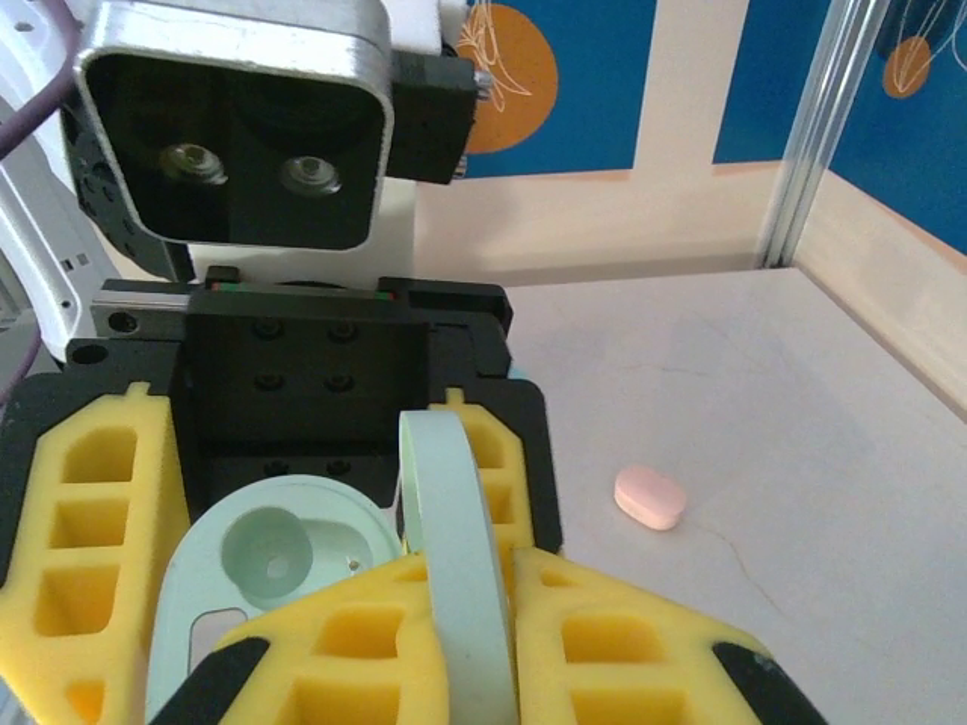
can u tell if the closed pink case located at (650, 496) is left or right of gripper
[1] left
[2] right
Answer: 2
What is the current distance between the fingertips and the raised lid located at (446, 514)?
Answer: 0.03 m
How far into the scene is the closed pink case, counting from the camera?
[1] 0.70 m
[2] 0.48 m
Answer: 2
